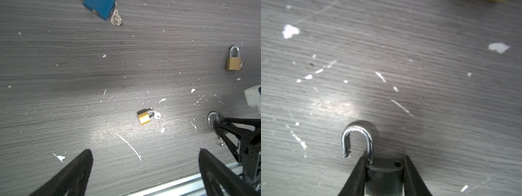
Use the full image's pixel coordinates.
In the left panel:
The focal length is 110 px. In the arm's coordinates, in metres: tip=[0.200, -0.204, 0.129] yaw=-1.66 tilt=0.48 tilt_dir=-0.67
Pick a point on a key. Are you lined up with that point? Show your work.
Key: pixel (157, 115)
Where the gripper would land: (126, 117)
Offset right in the picture ≈ 0.065 m
Offset up in the picture ≈ -0.001 m
Picture right, in the arm's axes = (cos(yaw), sin(yaw)) = (cos(-1.66), sin(-1.66)) = (-0.089, -0.996)
Picture up, in the arm's axes = (-sin(yaw), cos(yaw)) = (0.996, -0.089)
Move = offset right · picture right + offset up · picture up = 0.065 · (-0.089, -0.996) + (-0.001) · (0.996, -0.089) = (-0.007, -0.065) m
New position = tip + move = (0.200, -0.204) + (-0.007, -0.065) = (0.193, -0.269) m
Length of the move = √((-0.007)² + (-0.065)²) = 0.065 m
Lined up (within 0.02 m)? 0.065 ≥ 0.02, so no
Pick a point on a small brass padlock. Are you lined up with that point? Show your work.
Small brass padlock: pixel (143, 118)
Where the gripper would land: (126, 117)
Offset right in the picture ≈ 0.032 m
Offset up in the picture ≈ -0.001 m
Picture right, in the arm's axes = (cos(yaw), sin(yaw)) = (cos(-1.66), sin(-1.66)) = (-0.089, -0.996)
Picture up, in the arm's axes = (-sin(yaw), cos(yaw)) = (0.996, -0.089)
Move = offset right · picture right + offset up · picture up = 0.032 · (-0.089, -0.996) + (-0.001) · (0.996, -0.089) = (-0.004, -0.032) m
New position = tip + move = (0.200, -0.204) + (-0.004, -0.032) = (0.196, -0.236) m
Length of the move = √((-0.004)² + (-0.032)²) = 0.032 m
Lined up (within 0.02 m)? 0.032 ≥ 0.02, so no
